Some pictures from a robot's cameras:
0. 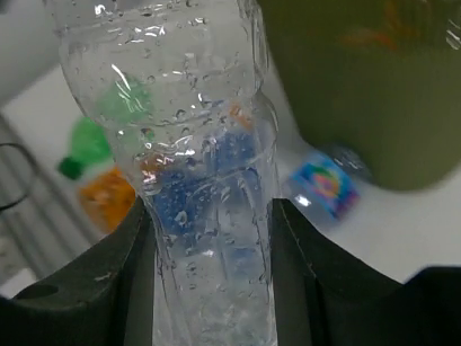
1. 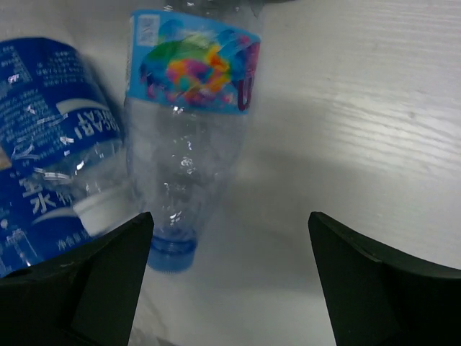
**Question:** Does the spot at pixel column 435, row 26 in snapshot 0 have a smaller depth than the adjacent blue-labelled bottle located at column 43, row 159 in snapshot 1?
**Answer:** no

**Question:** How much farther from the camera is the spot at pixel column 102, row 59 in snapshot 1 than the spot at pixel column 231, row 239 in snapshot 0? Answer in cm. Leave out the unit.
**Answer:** 6.2

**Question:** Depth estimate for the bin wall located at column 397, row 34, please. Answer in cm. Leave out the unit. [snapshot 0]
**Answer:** 29.1

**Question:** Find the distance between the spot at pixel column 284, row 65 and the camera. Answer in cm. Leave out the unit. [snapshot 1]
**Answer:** 16.8

